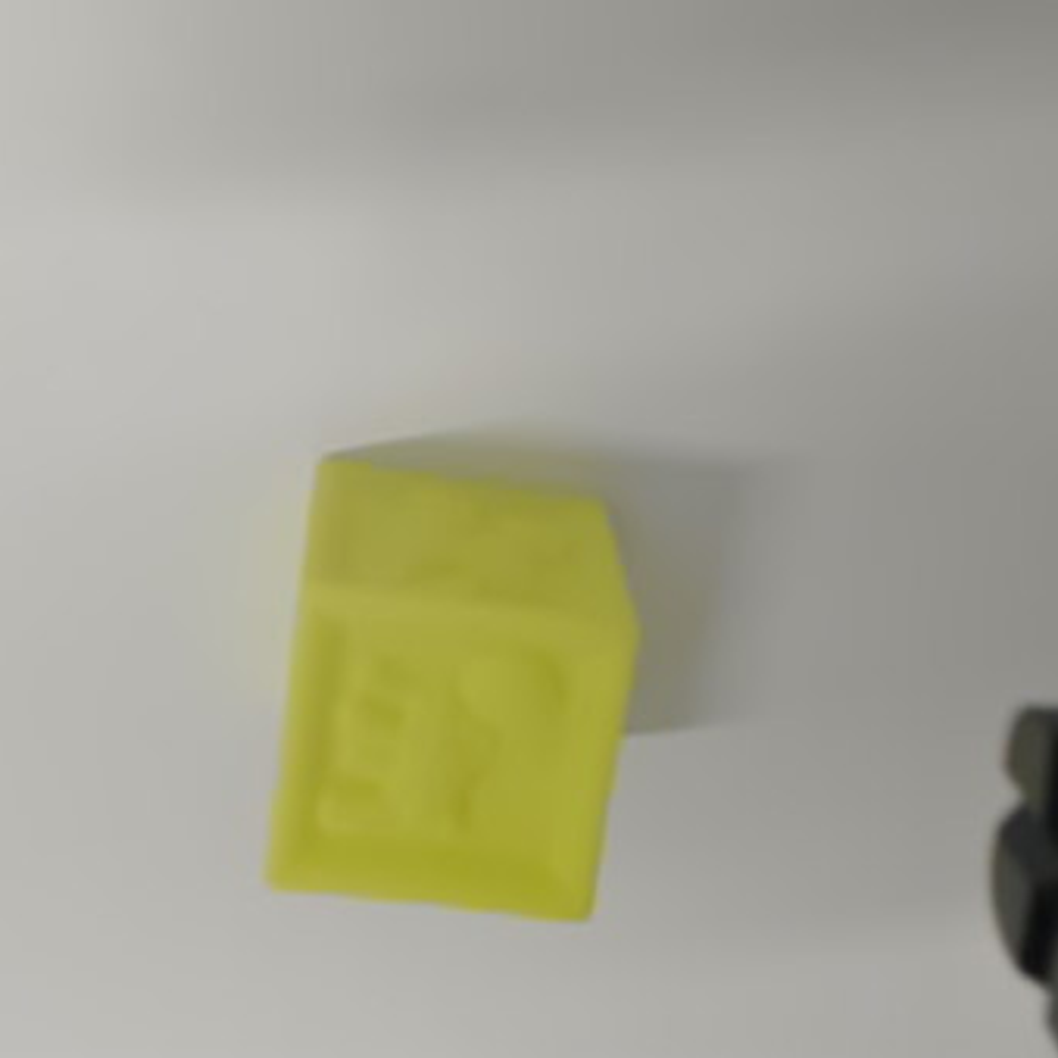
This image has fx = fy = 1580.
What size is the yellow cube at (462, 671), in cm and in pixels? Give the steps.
True span: about 7.2 cm
Edges: (434, 900), (485, 485)
Span in pixels = sqrt((485 - 434)^2 + (900 - 485)^2) = 418 px
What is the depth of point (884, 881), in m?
0.315
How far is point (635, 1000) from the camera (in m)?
0.323
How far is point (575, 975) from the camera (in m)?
0.322
